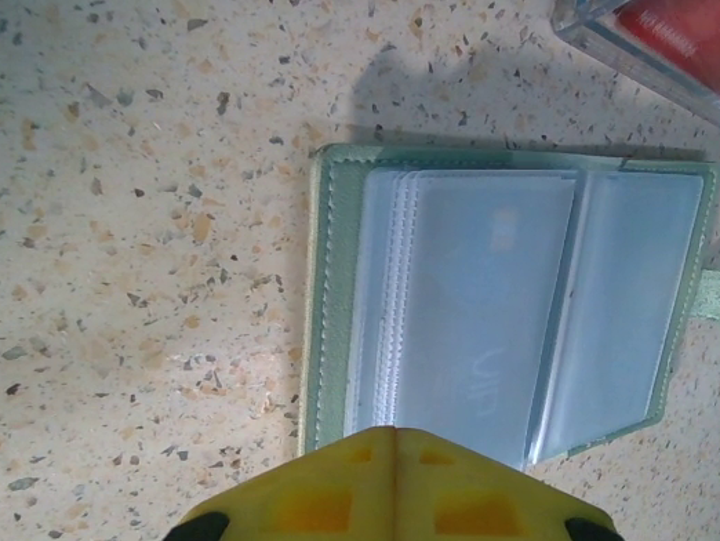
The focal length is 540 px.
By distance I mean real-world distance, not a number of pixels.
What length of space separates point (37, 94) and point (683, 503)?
1.018 ft

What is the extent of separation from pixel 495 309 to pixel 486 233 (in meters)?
0.023

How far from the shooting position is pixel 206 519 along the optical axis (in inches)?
2.56

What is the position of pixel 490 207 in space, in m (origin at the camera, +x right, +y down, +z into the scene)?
(0.031, -0.015, 0.127)

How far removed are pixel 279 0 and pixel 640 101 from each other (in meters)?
0.119

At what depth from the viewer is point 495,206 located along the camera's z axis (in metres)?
0.128

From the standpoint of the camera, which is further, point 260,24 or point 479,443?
point 479,443

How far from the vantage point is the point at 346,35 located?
4.38 inches

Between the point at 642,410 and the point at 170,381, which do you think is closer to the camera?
the point at 170,381

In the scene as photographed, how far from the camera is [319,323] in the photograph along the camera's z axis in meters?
0.123

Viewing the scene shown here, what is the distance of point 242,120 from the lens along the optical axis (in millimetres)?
106

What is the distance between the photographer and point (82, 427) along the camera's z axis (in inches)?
4.26

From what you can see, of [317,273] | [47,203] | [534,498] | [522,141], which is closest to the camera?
[534,498]

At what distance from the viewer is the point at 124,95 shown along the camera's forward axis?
95 mm

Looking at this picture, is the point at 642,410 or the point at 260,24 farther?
the point at 642,410

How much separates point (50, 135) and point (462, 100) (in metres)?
0.088

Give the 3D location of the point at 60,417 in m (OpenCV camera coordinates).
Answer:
(-0.057, 0.028, 0.106)

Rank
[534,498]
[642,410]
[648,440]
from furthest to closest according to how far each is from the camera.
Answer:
1. [648,440]
2. [642,410]
3. [534,498]

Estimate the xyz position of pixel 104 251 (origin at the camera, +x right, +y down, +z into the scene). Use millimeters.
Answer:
(-47, -3, 101)

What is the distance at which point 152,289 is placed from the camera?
0.351 ft

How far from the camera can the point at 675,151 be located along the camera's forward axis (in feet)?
0.581

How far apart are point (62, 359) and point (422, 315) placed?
7.6cm
